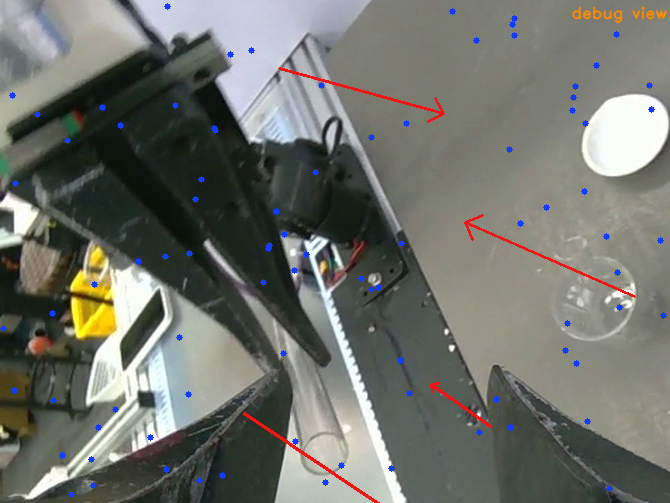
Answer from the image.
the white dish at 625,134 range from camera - 0.43m
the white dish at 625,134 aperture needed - 0.06m
